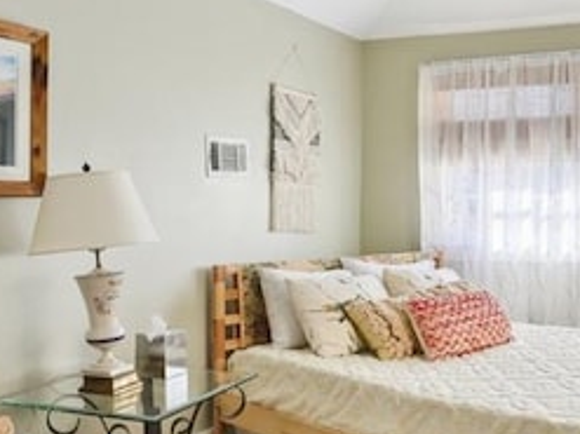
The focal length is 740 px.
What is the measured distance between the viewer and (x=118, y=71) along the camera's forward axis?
324 cm

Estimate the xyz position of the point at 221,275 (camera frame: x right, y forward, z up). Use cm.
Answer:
(-31, 365, -28)

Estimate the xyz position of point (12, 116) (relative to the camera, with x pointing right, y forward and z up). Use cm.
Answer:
(-96, 282, 36)

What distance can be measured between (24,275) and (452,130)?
2.79 meters

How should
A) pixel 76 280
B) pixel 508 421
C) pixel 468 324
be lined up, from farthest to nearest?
pixel 468 324 → pixel 76 280 → pixel 508 421

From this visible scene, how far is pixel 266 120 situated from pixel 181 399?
6.37 ft

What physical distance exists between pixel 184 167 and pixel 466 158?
191cm

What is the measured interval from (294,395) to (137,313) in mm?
768

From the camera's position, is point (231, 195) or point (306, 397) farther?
point (231, 195)

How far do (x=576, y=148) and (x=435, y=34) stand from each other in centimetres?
123

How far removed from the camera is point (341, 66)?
4858 mm

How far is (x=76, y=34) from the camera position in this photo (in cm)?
307

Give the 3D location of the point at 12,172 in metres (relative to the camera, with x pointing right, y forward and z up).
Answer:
(-0.96, 2.82, 0.16)

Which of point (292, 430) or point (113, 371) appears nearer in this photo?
point (113, 371)

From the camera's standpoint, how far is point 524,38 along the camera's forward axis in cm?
451

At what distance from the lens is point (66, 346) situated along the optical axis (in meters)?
3.03

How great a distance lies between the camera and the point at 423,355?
3.31m

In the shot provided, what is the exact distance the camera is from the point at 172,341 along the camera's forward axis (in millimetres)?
2857

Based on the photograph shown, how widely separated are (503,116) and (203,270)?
6.91 ft

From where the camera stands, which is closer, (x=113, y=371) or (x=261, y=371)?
(x=113, y=371)

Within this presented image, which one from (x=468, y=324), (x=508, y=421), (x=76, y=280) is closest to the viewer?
(x=508, y=421)

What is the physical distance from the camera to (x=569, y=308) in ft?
14.0

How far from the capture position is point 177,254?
11.6 feet
